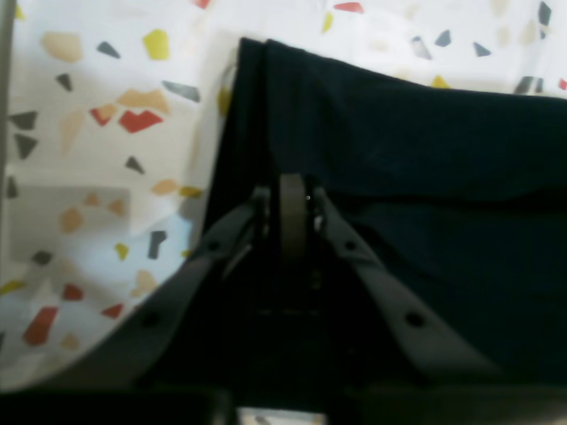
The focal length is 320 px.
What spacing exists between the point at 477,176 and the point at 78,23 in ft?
0.605

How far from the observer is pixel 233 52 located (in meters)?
0.141

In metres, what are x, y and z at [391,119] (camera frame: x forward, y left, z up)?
(0.142, -0.048, 0.041)

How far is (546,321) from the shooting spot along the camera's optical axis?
16.9 cm

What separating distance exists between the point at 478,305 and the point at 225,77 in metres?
0.169

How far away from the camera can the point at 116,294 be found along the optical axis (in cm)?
15.5

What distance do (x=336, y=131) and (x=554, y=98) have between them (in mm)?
118

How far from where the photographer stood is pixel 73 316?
152mm

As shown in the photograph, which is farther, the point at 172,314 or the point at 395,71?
the point at 395,71

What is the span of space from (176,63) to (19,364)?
0.520 ft

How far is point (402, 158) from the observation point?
0.474 feet

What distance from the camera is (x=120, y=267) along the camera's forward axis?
0.152 metres

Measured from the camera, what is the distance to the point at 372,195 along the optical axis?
0.148m

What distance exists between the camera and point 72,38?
0.128 metres

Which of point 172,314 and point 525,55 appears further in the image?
point 525,55

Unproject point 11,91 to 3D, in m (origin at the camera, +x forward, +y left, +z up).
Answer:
(0.127, 0.108, 0.048)

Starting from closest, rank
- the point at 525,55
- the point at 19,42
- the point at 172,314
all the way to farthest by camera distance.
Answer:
the point at 172,314 → the point at 19,42 → the point at 525,55

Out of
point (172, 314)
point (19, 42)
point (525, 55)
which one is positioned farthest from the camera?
point (525, 55)

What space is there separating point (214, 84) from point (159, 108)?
0.085 ft

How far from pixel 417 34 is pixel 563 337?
0.178 meters

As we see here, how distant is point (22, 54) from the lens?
125mm

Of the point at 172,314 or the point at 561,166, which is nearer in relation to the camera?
the point at 172,314

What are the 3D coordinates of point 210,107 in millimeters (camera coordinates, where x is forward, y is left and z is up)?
(144, 33, 47)
